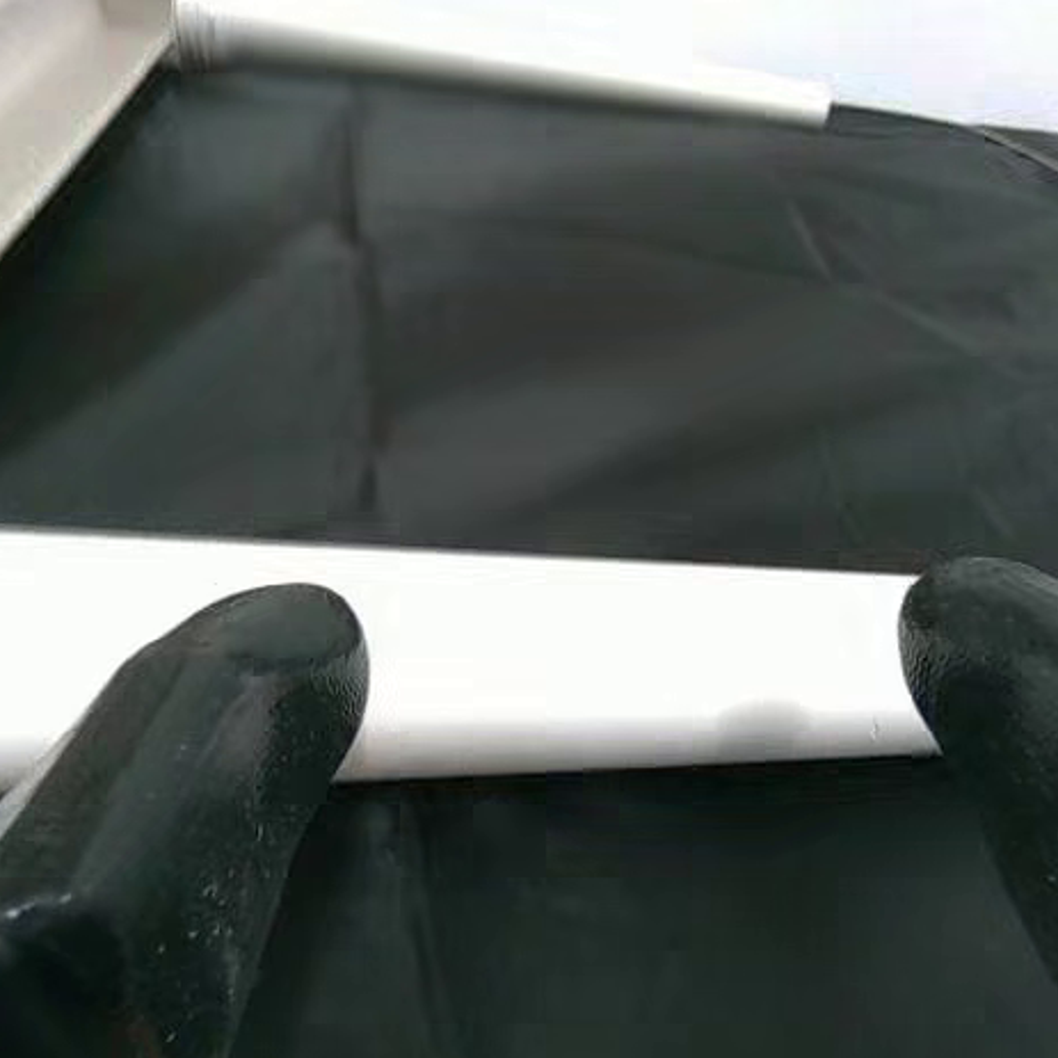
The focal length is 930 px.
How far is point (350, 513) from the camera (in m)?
0.189
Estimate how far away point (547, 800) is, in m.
0.136
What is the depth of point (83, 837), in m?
0.060
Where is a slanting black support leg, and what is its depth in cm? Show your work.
Pixel: (188, 764)
Edges: (10, 795), (253, 974)
Size in pixels = √((253 − 10)² + (974 − 795)²) = 302 px
True size ≈ 2.3 cm
Distance = focal length × true size ÷ size in pixels = 930 × 2.3 ÷ 302 = 7.1 cm
